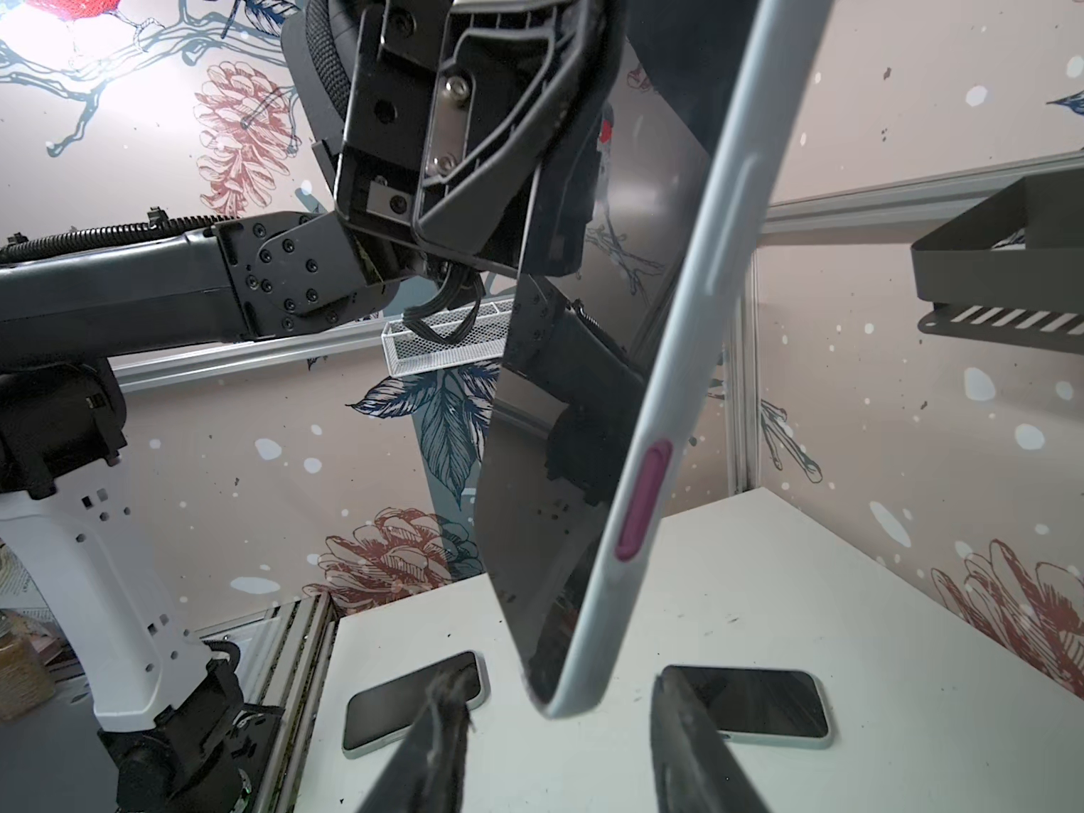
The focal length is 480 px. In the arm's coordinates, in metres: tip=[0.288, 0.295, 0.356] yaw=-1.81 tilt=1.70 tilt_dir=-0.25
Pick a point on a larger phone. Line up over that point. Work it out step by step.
Larger phone: at (617, 335)
Spot straight below the gripper: (555, 692)
Gap right in the picture: about 0.018 m
Gap up in the picture: about 0.010 m
Picture right, in the arm's axes = (cos(yaw), sin(yaw)) = (cos(-1.81), sin(-1.81)) = (-0.237, -0.972)
Picture up, in the arm's axes = (-sin(yaw), cos(yaw)) = (0.972, -0.237)
Move = gap right * picture right + gap up * picture up = 0.018 * (-0.237, -0.972) + 0.010 * (0.972, -0.237) = (0.005, -0.020) m
New position = tip + move = (0.288, 0.295) + (0.005, -0.020) = (0.293, 0.275) m
Distance to move = sqrt(0.005^2 + (-0.020)^2) = 0.021 m
Already lined up (within 0.02 m)? 0.021 >= 0.02, so no
